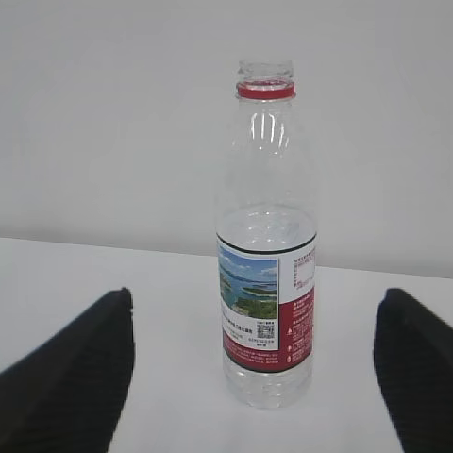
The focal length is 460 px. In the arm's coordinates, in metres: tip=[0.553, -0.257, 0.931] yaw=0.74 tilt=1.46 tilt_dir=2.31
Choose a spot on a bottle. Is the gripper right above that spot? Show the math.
Bottle: pixel (269, 256)
Where the gripper would land: below the picture
Error right in the picture ~ 0.013 m
Error up in the picture ~ 0.121 m
Picture right, in the arm's axes = (cos(yaw), sin(yaw)) = (cos(0.74), sin(0.74)) = (0.738, 0.674)
Picture up, in the arm's axes = (-sin(yaw), cos(yaw)) = (-0.674, 0.738)
Move = error right * picture right + error up * picture up = 0.013 * (0.738, 0.674) + 0.121 * (-0.674, 0.738) = (-0.072, 0.098) m
Target = tip + move = (0.553, -0.257) + (-0.072, 0.098) = (0.481, -0.159) m
Distance to move = sqrt((-0.072)**2 + 0.098**2) = 0.122 m
Lined up (within 0.02 m)? 0.122 >= 0.02, so no
